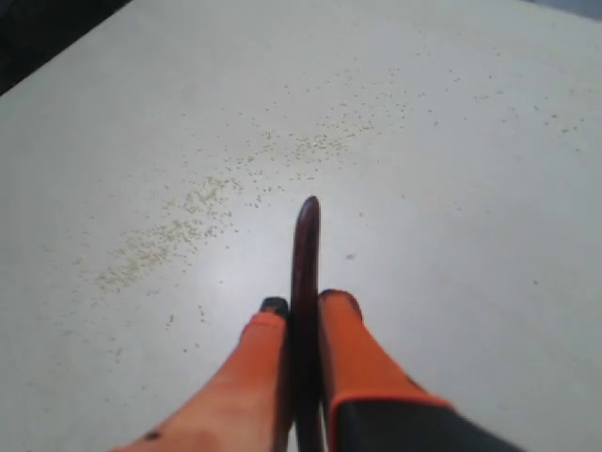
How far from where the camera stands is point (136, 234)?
13.70 inches

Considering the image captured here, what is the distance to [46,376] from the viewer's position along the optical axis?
0.30 m

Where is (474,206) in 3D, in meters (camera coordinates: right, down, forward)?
(0.099, 0.000, 0.264)

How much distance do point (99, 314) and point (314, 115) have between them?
0.21 metres

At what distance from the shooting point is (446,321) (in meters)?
0.23

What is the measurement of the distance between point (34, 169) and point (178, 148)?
16.3 cm

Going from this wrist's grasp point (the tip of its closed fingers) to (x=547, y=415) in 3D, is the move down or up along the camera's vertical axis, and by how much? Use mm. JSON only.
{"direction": "down", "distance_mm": 55}

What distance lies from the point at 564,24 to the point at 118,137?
37.1 cm

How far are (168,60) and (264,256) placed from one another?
0.28 m

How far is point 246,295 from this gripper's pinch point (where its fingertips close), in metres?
0.17

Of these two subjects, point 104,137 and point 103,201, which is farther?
point 104,137

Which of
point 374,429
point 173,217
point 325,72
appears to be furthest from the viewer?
point 325,72

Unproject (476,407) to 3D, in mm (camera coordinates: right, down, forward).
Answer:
(78, 89, 208)

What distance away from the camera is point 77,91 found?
51.0cm

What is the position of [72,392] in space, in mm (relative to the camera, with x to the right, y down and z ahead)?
(-139, 114, 287)

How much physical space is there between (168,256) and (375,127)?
0.560ft

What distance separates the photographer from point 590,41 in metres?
0.30

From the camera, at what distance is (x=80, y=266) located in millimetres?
349

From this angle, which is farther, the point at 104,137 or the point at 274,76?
the point at 104,137

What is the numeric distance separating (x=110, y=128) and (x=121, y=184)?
85 mm

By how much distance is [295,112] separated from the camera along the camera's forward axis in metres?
0.36

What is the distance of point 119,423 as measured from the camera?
0.867 ft

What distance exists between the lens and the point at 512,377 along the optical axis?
0.689ft

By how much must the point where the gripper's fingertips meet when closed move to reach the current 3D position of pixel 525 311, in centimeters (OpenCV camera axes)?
(10.6, 1.6, 10.4)

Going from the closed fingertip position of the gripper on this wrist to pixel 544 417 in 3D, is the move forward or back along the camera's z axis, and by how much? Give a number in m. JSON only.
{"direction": "forward", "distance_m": 0.077}

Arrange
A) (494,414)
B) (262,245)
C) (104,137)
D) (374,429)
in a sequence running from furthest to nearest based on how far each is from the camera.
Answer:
(104,137) → (262,245) → (494,414) → (374,429)
